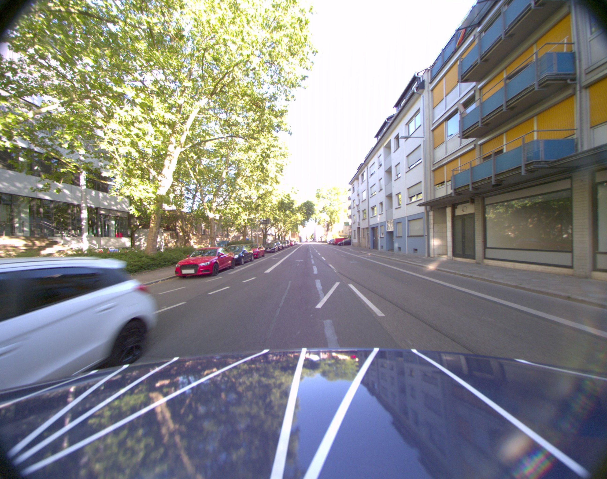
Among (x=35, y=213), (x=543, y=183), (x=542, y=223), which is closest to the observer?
(x=543, y=183)

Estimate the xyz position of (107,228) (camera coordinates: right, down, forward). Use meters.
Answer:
(-22.57, -1.55, 24.36)

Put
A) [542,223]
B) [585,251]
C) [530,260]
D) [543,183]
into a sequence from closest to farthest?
[585,251]
[543,183]
[530,260]
[542,223]

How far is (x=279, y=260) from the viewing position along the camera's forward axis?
18103 millimetres

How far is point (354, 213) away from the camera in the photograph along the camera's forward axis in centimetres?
4002

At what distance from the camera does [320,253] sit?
2565cm

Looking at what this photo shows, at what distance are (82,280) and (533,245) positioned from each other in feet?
52.7

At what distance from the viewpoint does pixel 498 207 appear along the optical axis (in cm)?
1025

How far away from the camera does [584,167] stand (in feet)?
20.5

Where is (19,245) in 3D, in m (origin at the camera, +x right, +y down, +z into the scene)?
(-16.51, 0.21, 12.32)

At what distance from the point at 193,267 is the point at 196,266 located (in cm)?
19

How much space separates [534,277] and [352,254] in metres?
16.2

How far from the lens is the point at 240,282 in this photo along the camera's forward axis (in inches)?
361

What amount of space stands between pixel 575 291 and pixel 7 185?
102 ft

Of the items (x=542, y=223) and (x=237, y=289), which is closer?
(x=237, y=289)

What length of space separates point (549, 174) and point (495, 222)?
4.04 meters

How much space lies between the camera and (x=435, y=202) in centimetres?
1288

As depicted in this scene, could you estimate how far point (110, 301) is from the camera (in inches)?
105

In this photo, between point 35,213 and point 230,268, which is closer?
point 230,268

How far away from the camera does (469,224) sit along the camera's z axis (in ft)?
37.7

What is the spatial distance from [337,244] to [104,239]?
4205cm

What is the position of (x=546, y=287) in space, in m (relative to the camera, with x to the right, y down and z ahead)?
(7.41, 1.40, 6.54)
